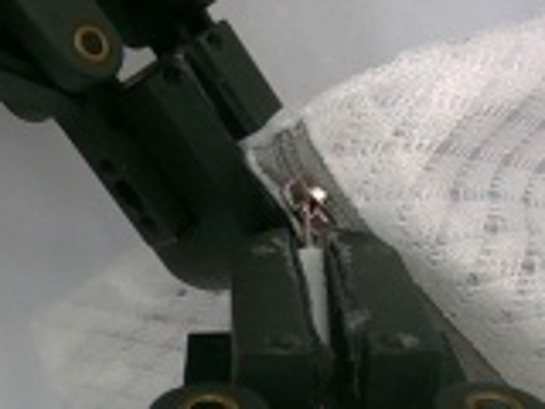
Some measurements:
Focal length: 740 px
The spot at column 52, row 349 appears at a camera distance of 15 cm.
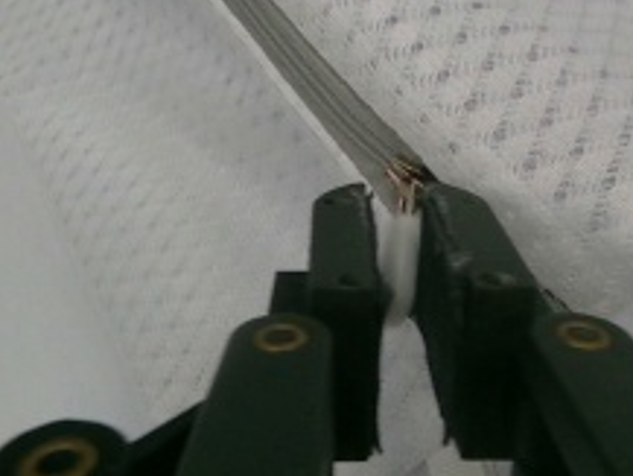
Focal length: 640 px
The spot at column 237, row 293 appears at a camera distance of 13 cm.
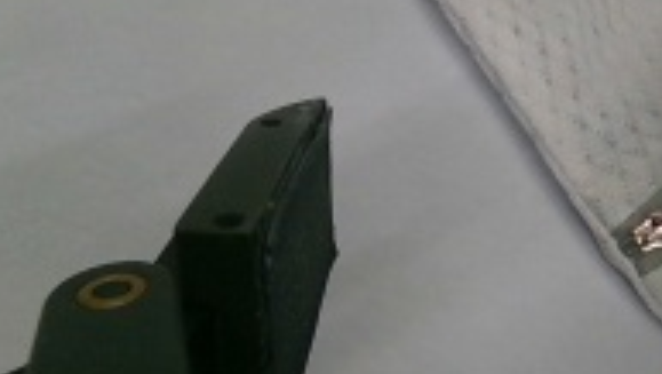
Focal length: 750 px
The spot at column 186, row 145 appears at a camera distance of 15 cm.
